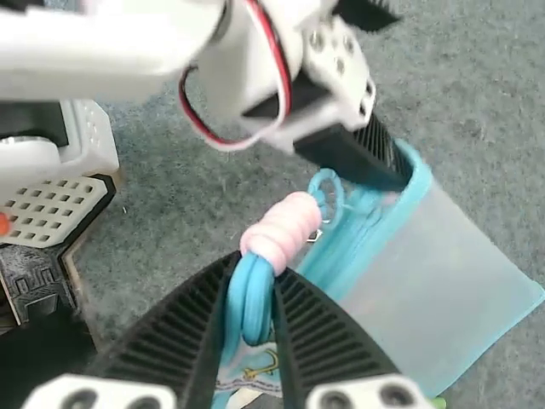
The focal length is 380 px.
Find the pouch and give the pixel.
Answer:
[434, 264]

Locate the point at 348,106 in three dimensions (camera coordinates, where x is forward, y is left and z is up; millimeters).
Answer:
(122, -22, 31)

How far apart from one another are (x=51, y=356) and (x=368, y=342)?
22.5 cm

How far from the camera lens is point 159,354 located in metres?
0.086

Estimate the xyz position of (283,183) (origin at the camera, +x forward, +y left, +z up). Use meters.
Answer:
(0.298, -0.002, 0.017)

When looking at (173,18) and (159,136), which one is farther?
(159,136)

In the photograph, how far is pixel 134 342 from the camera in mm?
88

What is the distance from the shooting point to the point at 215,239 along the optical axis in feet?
0.944

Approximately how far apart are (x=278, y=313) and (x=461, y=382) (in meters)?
0.284

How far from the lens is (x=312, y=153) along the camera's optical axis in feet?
0.458

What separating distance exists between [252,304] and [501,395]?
31.4cm

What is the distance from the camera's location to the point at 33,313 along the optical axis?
26.0 cm

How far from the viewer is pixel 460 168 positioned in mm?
325

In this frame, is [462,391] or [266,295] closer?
[266,295]

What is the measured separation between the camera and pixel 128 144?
0.917 ft

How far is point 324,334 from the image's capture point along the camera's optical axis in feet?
0.313

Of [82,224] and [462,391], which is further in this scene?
[462,391]

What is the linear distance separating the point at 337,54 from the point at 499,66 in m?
0.290
